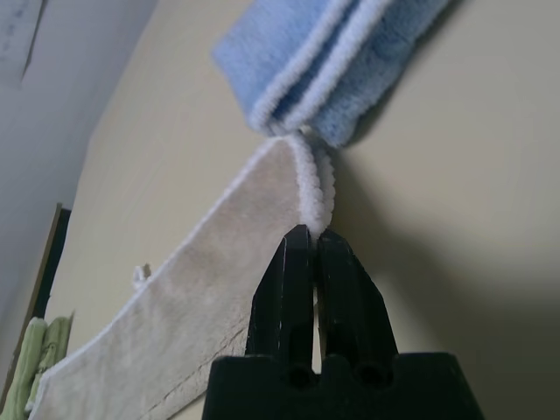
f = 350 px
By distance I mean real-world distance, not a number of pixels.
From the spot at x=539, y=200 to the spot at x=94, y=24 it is 125.0 cm.
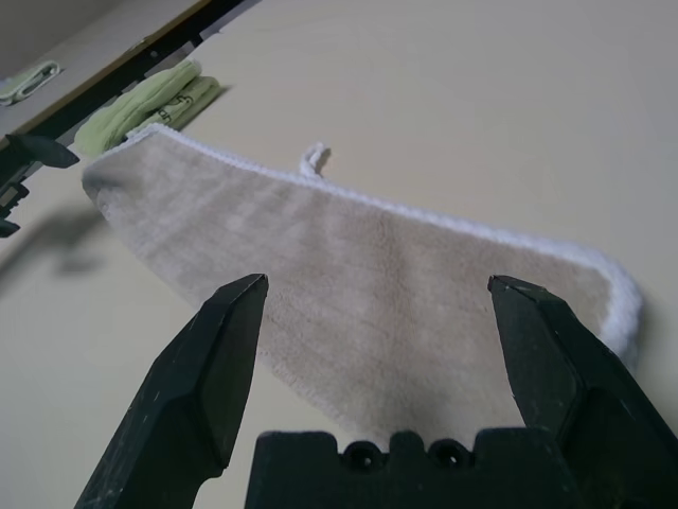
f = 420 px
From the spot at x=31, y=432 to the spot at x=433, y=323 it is 25.0 cm.
